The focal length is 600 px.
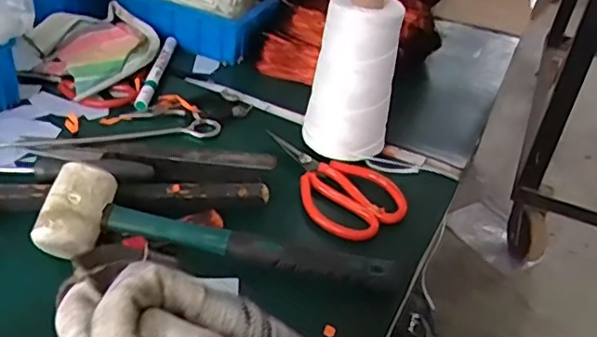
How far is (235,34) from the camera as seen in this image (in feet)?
2.373

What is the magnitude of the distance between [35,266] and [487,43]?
2.248ft

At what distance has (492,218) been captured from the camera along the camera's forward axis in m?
1.720

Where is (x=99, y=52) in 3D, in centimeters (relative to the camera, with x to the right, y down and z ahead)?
(-22.5, -13.1, 67.4)

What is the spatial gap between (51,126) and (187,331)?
0.466 m

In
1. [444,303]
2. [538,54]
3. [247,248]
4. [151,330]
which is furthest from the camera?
[538,54]

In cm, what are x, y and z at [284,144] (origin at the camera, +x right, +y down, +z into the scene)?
(-1.5, -2.4, 61.1)

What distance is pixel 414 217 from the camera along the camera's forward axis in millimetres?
580

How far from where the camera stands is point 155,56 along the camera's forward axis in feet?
2.283

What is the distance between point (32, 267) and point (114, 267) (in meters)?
0.280

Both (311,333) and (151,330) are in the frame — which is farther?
(311,333)

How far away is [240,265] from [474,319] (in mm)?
1146

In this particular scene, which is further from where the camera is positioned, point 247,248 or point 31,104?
point 31,104

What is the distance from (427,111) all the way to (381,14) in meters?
0.333

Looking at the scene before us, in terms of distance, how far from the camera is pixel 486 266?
1590 mm

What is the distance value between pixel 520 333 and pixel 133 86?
1.187m

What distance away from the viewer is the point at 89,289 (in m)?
0.224

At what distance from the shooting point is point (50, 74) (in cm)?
67.5

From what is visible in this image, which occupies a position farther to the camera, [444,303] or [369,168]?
[444,303]

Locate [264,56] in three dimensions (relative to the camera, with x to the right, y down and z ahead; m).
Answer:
(-0.042, -0.138, 0.736)

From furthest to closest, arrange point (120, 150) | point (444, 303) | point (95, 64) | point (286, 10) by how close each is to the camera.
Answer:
point (444, 303) > point (286, 10) > point (95, 64) > point (120, 150)

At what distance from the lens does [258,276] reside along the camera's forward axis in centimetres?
48.0

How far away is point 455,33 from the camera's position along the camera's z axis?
89.7 cm
